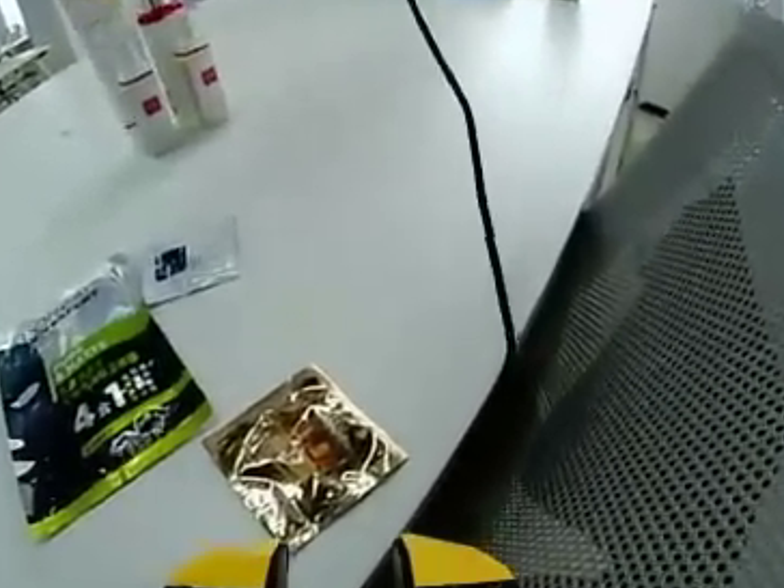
Input: Imagine looking back at the camera from the far side of the scene. Would the white tube be on your right or left compared to the gold foil sachet located at column 306, row 455?
Output: right
Input: To pass between the gold foil sachet located at column 306, row 455 and the white tube without going around either, which side of the white tube should the fingers skim past, right or left?
Output: right
